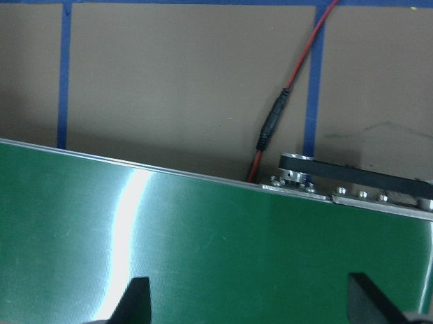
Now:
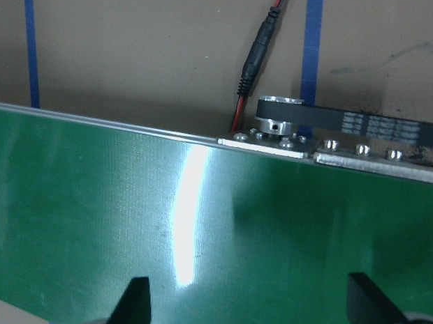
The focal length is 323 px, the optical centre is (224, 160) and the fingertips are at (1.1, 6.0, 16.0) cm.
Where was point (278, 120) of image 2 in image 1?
[296, 171]
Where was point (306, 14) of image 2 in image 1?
[307, 95]
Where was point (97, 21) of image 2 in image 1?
[132, 82]
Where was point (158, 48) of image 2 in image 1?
[187, 108]
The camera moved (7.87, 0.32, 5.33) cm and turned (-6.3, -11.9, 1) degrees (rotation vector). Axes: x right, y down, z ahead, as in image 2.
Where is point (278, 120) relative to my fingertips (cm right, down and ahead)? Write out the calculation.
Match in image 1: (296, 171)
Lens distortion: small
Without the rotation = (296, 171) rotated by (6.3, 11.9, -1) degrees = (371, 133)
Parallax in x = 371 - 278 = 93 px
Pixels from centre = 371 - 224 = 147 px
Depth = (focal length * move right - pixels from centre * move ahead) / parallax = (323 * 7.87 - 147 * 5.33) / 93 = (2542.01 - 783.51) / 93 = 1758.5 / 93 = 18.9 cm
Right of the camera = (x - centre x) * depth / focal length = (278 - 224) * 18.9 / 323 = 3.2 cm
Down from the camera = (y - centre y) * depth / focal length = (120 - 160) * 18.9 / 323 = -2.3 cm
Offset = (right, down, depth) - fingertips = (3.2, -2.3, 18.9) - (1.1, 6.0, 16.0) = (2.1, -8.3, 2.9) cm
Would closing now pinch that exact spot? no
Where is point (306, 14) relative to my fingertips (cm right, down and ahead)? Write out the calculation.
Match in image 1: (307, 95)
Lens distortion: small
Without the rotation = (307, 95) rotated by (6.3, 11.9, -1) degrees = (386, 48)
Parallax in x = 386 - 306 = 80 px
Pixels from centre = 386 - 224 = 162 px
Depth = (focal length * move right - pixels from centre * move ahead) / parallax = (323 * 7.87 - 162 * 5.33) / 80 = (2542.01 - 863.46) / 80 = 1678.55 / 80 = 21.0 cm
Right of the camera = (x - centre x) * depth / focal length = (306 - 224) * 21.0 / 323 = 5.3 cm
Down from the camera = (y - centre y) * depth / focal length = (14 - 160) * 21.0 / 323 = -9.5 cm
Offset = (right, down, depth) - fingertips = (5.3, -9.5, 21.0) - (1.1, 6.0, 16.0) = (4.2, -15.5, 5.0) cm
Would closing now pinch that exact spot? no
